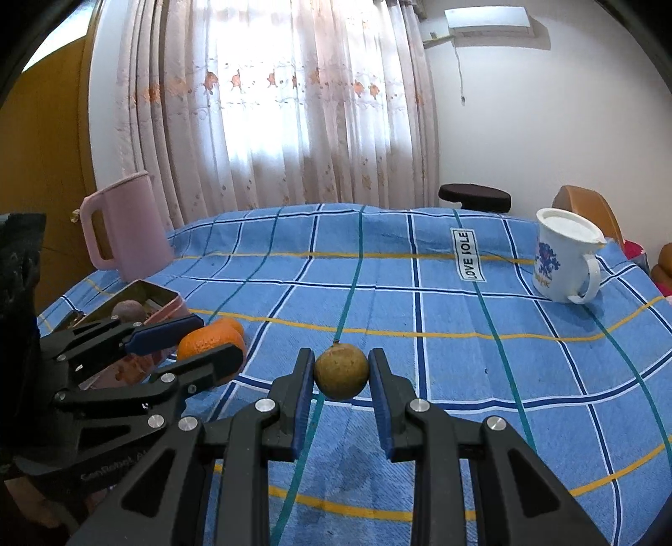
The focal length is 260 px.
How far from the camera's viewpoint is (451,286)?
29.2cm

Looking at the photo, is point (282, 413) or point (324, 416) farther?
point (324, 416)

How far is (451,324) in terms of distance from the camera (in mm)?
233

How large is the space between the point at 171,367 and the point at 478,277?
336mm

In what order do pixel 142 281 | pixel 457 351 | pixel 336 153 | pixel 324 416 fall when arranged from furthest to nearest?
pixel 336 153
pixel 142 281
pixel 457 351
pixel 324 416

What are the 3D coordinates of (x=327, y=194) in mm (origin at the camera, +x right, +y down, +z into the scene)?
(-66, -548, 1425)

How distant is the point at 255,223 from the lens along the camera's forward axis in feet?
1.479

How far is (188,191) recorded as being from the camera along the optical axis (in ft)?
3.076

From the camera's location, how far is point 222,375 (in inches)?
4.83

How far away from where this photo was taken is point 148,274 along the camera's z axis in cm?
42.8

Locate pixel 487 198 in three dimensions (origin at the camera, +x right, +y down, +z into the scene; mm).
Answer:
(1089, -664, 1582)

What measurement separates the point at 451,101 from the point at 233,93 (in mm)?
1954

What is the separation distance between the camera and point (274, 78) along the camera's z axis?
0.967m

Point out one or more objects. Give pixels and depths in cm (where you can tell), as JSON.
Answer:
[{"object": "tin box", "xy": [164, 300]}, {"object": "dark round stool", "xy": [475, 198], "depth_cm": 162.5}, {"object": "pink jug", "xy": [126, 225], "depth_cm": 37.1}, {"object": "small brown-green round fruit", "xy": [341, 376], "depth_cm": 10.6}]

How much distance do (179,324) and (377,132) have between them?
187.4 cm

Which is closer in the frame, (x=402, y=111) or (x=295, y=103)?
(x=295, y=103)

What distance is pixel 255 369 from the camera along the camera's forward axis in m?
0.210

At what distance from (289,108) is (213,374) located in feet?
4.743
